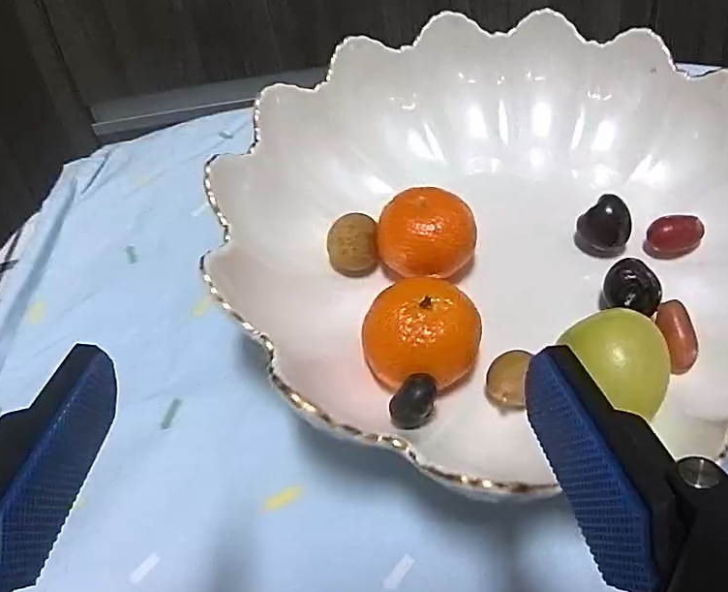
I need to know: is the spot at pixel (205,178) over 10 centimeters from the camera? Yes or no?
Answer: yes
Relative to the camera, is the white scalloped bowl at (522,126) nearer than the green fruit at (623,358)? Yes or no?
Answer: no
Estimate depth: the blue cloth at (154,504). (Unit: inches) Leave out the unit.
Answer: 8.8
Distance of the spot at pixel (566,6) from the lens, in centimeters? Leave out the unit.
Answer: 49.1
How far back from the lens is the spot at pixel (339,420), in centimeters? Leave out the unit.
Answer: 17.8
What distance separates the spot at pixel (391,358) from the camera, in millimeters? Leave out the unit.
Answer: 227
